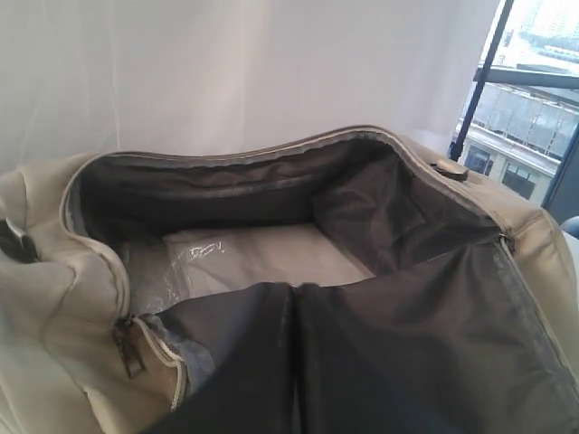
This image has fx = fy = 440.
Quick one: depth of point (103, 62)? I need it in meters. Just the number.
0.550
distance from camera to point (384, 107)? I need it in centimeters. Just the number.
90.5
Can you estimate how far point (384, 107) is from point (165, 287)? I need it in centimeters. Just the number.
63.3
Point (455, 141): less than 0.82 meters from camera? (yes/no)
No
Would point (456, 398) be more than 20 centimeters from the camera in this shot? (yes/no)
Yes
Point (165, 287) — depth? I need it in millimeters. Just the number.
425
